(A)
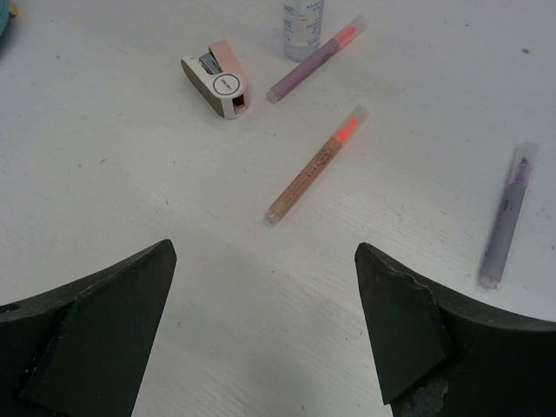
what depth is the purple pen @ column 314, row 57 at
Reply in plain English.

The purple pen @ column 314, row 57 sits about 29.1 cm away.

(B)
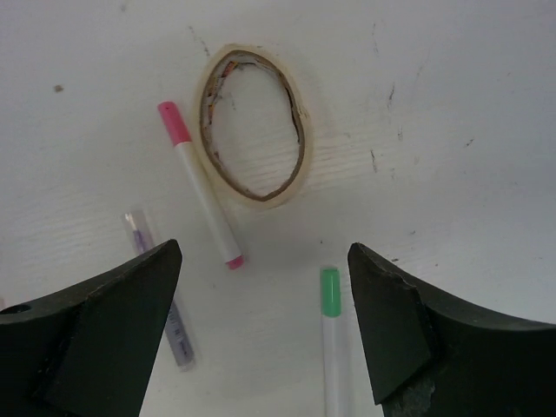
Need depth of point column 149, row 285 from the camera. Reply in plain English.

About 11.3 cm.

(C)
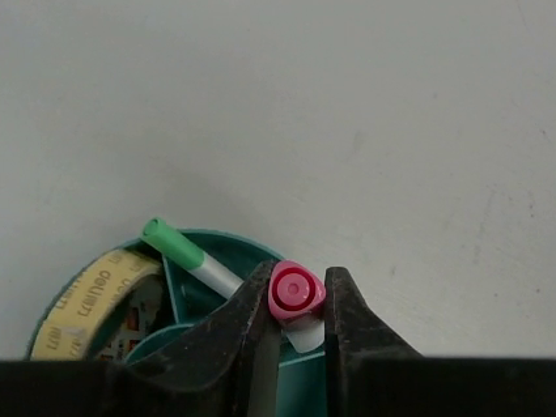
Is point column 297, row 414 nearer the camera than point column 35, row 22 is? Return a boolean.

True

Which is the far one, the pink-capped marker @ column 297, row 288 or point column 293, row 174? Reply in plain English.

It would be point column 293, row 174.

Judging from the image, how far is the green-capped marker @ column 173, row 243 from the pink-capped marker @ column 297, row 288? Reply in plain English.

Estimated: 12.6 cm.

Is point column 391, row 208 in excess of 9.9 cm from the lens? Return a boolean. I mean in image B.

True

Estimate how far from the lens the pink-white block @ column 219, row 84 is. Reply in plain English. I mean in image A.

Approximately 26.1 cm.

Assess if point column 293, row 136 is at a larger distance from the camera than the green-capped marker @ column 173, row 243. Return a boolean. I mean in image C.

True

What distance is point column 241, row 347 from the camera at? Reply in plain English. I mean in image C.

I'd estimate 8.7 cm.

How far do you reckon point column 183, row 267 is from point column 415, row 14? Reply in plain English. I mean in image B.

Estimated: 23.2 cm.

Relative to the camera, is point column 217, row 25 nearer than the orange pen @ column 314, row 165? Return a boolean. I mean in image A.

False

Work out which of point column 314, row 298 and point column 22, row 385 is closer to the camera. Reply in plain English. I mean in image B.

Point column 22, row 385, by the look of it.

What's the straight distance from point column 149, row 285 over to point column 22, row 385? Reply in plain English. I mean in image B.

Approximately 5.3 cm.

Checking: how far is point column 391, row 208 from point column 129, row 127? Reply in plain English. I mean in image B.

Around 19.0 cm, point to point.

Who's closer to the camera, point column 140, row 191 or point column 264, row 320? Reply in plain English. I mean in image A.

That would be point column 264, row 320.

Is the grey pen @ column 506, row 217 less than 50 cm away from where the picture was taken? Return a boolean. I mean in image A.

True

